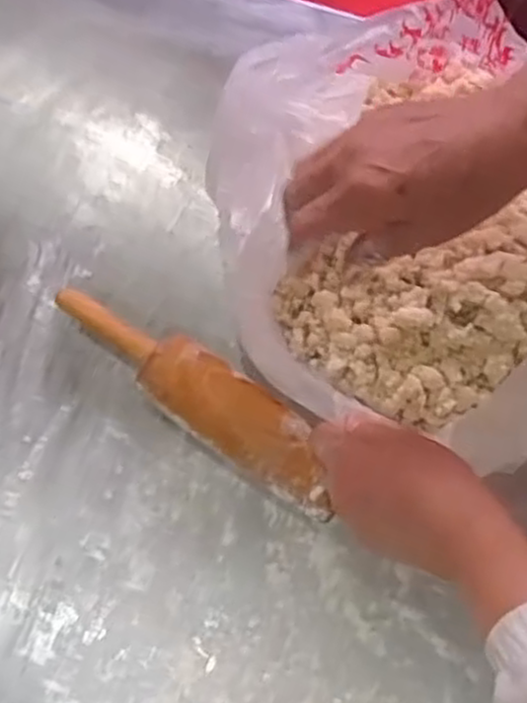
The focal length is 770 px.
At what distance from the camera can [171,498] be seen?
0.585 m

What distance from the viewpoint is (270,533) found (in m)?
0.567

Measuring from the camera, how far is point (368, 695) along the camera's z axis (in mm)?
539

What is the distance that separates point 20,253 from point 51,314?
0.061 metres

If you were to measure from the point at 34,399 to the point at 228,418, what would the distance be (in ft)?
0.547

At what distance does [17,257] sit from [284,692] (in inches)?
15.31

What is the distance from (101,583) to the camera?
1.912 ft

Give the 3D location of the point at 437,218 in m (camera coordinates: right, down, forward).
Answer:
(0.088, -0.067, 0.372)

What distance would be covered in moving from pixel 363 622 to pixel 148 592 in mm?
155

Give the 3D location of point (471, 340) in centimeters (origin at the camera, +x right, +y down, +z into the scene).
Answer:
(13.7, -0.8, 49.0)

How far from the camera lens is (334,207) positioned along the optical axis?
1.233ft

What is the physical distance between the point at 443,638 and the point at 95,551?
257mm

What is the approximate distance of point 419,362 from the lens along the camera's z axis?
0.515m

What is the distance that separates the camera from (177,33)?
66.2 centimetres

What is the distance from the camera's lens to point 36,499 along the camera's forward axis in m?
0.600

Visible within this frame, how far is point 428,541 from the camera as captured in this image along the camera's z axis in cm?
41.2

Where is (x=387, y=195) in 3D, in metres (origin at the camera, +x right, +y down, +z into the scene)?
(0.061, -0.076, 0.362)
